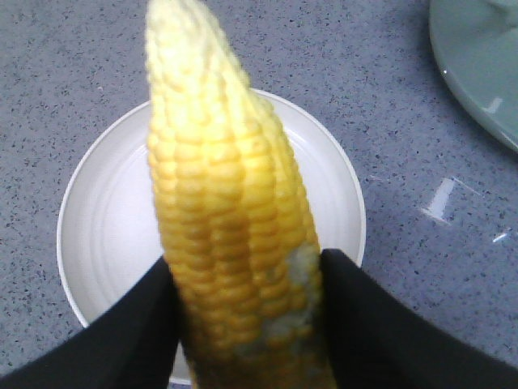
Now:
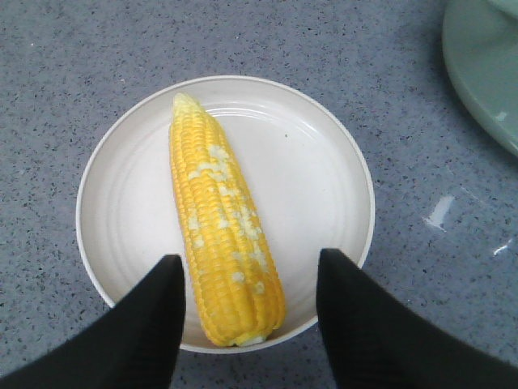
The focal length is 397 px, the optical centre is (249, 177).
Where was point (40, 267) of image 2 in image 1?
[26, 289]
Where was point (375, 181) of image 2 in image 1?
[364, 181]
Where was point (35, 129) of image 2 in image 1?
[13, 145]
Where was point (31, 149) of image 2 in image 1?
[11, 166]
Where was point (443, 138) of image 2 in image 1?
[433, 131]
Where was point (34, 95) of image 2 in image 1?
[11, 109]
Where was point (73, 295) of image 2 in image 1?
[60, 315]
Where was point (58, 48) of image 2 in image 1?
[33, 57]
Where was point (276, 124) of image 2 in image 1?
hidden
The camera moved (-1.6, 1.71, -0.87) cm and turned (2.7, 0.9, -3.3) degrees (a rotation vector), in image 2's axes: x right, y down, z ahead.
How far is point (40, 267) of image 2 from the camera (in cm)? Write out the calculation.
In image 1: (26, 289)
Lens distortion: small
With the camera's turn undone = (26, 289) rotated by (-2.7, -0.9, 3.3) degrees = (8, 297)
Shift in x = 8 - 40 = -32 px
Pixels from centre = 8 - 249 = -241 px
Depth = (focal length * move right - pixels from centre * move ahead) / shift = (397 * (-1.6) - (-241) * (-0.87)) / (-32) = (-635.2 - 209.67) / (-32) = -844.87 / (-32) = 26.4 cm
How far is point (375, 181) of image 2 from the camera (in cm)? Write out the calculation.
In image 1: (364, 181)
Lens distortion: small
With the camera's turn undone = (364, 181) rotated by (-2.7, -0.9, 3.3) degrees = (357, 206)
Shift in y = 206 - 181 = 25 px
Pixels from centre = 206 - 177 = 29 px
Depth = (focal length * move down - pixels from centre * move ahead) / shift = (397 * 1.71 - 29 * (-0.87)) / 25 = (678.87 - (-25.23)) / 25 = 704.1 / 25 = 28.2 cm
